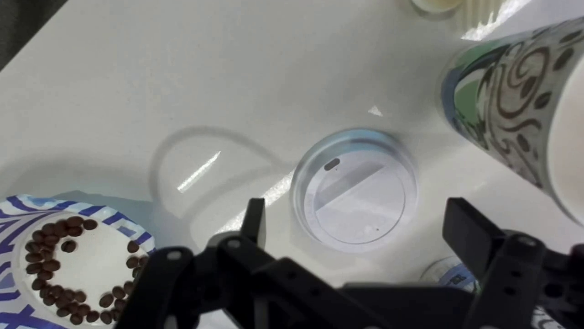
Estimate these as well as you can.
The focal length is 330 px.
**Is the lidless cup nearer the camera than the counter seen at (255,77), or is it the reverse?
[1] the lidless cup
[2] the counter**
1

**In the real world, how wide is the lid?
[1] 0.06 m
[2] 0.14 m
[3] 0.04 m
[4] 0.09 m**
4

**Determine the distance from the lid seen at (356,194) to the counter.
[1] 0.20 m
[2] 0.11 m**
2

